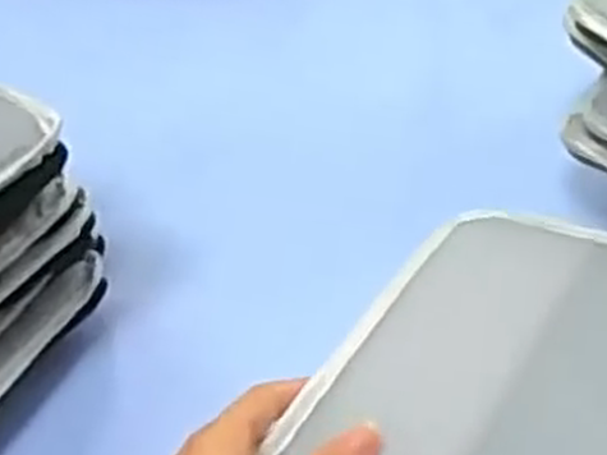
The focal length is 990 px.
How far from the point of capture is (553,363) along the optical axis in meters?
0.433

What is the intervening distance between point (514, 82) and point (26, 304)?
1.379 ft

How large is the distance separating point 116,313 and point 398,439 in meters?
0.253

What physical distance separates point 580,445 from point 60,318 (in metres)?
0.302

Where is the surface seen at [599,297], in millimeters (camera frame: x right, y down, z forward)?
(141, 34, 455)

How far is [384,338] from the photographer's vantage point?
0.466m

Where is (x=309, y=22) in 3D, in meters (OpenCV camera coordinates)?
(0.008, -0.183, 0.885)

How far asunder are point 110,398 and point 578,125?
299mm

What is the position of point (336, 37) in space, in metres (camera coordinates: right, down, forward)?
(0.031, -0.166, 0.866)

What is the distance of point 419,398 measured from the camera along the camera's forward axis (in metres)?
0.433

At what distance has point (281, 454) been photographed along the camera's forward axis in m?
0.430

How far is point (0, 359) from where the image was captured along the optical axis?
544mm

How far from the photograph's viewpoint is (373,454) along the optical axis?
0.408m

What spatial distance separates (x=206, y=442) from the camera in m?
0.416

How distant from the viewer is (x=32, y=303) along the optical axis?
563 millimetres

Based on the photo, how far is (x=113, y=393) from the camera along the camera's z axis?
1.902 feet
